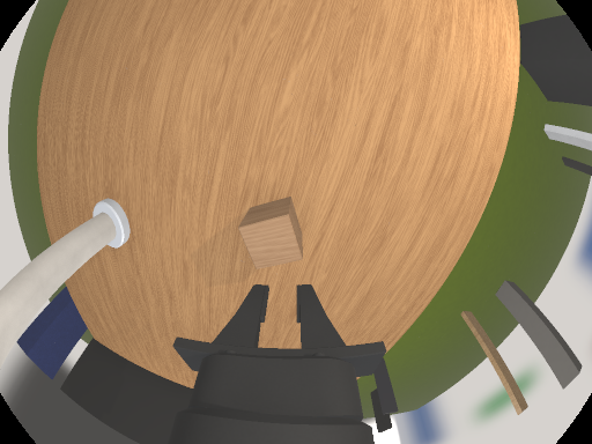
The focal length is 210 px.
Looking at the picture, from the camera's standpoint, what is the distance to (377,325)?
370mm

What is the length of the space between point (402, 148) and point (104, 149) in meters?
0.454

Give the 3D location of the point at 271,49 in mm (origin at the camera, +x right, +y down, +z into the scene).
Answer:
(-30, -205, 193)

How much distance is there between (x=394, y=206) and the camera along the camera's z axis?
27.0cm

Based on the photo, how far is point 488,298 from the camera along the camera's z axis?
156.3 centimetres

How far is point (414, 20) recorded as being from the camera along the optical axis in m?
0.160

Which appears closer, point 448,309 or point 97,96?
point 97,96

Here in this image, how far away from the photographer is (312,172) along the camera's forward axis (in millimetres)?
255

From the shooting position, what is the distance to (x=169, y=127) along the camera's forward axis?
23.0 cm

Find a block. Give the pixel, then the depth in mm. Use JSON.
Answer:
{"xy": [272, 234], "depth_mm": 218}

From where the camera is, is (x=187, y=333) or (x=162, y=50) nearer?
(x=162, y=50)

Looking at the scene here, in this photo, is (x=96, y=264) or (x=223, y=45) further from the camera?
(x=96, y=264)

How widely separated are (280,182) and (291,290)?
17.6 cm

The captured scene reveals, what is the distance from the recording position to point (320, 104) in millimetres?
222

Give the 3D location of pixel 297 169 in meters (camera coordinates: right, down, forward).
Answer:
(0.002, -0.064, 0.254)

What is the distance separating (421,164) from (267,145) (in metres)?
0.204

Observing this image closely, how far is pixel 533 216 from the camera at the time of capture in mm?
1162

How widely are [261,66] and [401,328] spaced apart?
52.4cm
